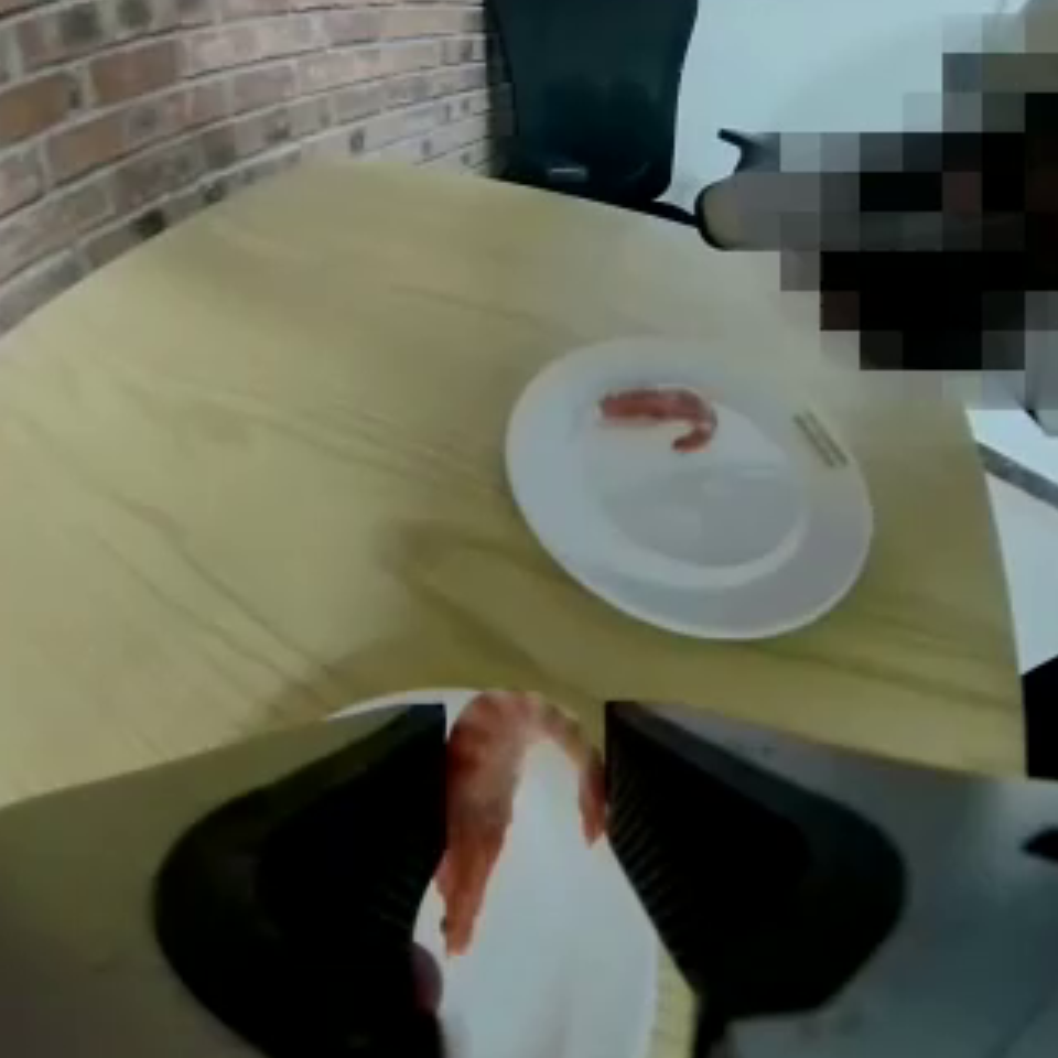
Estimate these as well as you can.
How much is the width of the white plate near x=735, y=537?
A: 152 mm
B: 72 mm
C: 323 mm
A
Find the distance between the white plate near x=735, y=537 and the camera.
A: 184 mm
B: 291 mm
C: 116 mm
A
